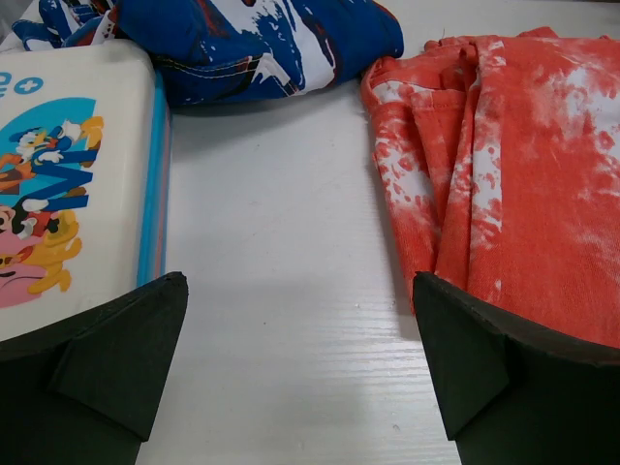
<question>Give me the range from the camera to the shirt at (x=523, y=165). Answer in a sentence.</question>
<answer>I'd estimate 24.3 cm.</answer>
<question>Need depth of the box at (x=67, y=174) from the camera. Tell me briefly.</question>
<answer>About 17.6 cm from the camera.</answer>
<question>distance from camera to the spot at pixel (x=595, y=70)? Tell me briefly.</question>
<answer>Looks like 26.6 cm.</answer>
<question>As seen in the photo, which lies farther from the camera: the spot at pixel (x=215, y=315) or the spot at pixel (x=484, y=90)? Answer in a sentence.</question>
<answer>I think the spot at pixel (x=484, y=90).</answer>
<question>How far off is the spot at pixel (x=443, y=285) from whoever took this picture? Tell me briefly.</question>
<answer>Looks like 12.2 cm.</answer>
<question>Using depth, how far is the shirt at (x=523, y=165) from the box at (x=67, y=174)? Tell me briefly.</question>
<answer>Roughly 26.0 cm in a straight line.</answer>
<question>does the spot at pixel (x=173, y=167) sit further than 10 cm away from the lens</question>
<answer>yes</answer>
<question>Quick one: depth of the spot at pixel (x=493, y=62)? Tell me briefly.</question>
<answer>Roughly 26.6 cm.</answer>
